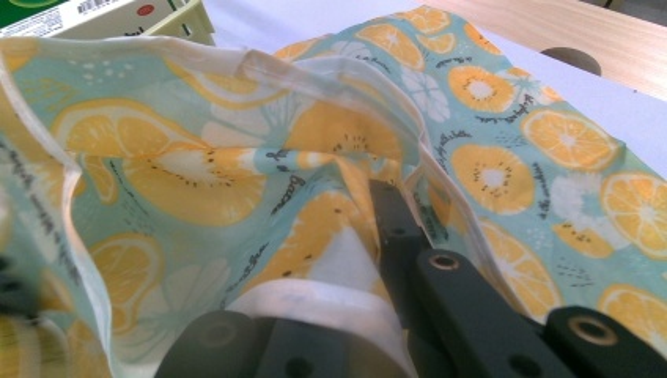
Checking: how far is the spot at (633, 350) from my camera right now in cm? No need to be exact. Spell it out.
five centimetres
Say the depth of the fabric at (315, 303). Use cm. No need to be exact. Spell it out.
six centimetres
Check whether the distance from the camera to the spot at (359, 298) exceeds 10 centimetres.
no
How far off is the spot at (513, 150) from whoever took this picture in cm? No need to be exact. Spell it out.
twenty centimetres
Quick check: how far is the spot at (357, 101) from the spot at (636, 40) in cm? No need to be exact. Spell it out.
twenty-eight centimetres
Guess how far the spot at (357, 101) is from the lens. Use cm. No need to be exact. Spell it out.
fifteen centimetres
